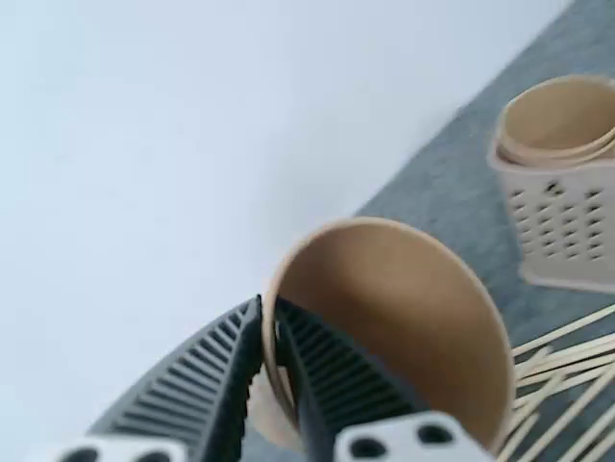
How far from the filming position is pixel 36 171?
394 millimetres

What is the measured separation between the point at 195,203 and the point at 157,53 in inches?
6.00

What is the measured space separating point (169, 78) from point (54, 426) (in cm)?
41.3

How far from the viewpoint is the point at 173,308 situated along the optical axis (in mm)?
511

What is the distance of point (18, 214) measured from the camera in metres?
0.401

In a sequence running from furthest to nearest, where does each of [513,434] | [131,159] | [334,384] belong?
1. [131,159]
2. [513,434]
3. [334,384]

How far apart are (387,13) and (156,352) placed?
475 millimetres

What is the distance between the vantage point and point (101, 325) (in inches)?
18.89

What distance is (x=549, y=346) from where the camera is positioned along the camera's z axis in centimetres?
36.3

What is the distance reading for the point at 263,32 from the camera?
1.408ft

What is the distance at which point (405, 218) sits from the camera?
1.739 ft

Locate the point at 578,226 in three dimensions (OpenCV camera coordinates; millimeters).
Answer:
(201, -3, 322)

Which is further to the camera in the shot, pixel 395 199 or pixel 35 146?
pixel 395 199

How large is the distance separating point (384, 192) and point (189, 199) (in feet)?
0.834

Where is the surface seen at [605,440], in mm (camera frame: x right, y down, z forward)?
(216, 150, 310)

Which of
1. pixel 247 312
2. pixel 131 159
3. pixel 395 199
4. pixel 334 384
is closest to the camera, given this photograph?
pixel 334 384

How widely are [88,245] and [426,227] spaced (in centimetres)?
36.5

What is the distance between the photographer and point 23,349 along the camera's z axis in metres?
0.451

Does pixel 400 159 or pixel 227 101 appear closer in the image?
pixel 227 101

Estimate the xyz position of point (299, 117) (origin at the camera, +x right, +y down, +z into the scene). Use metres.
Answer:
(-0.008, -0.126, 0.486)

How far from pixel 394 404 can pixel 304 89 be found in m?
0.433

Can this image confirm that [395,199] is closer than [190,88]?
No

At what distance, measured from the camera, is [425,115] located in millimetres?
574
